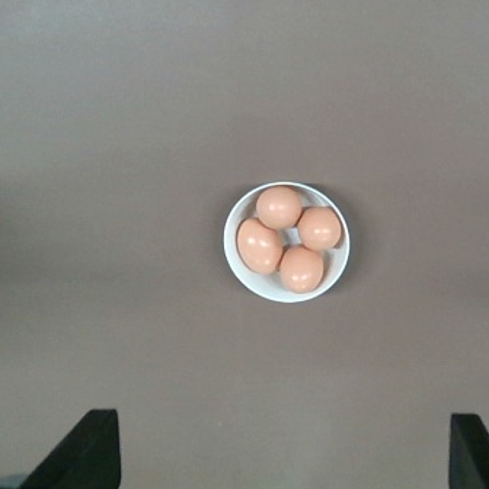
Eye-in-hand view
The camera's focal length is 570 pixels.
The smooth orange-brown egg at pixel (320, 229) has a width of 1.5 inches.
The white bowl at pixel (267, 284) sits 21.7 inches from the camera.
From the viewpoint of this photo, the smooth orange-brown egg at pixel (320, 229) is 20.5 inches away.
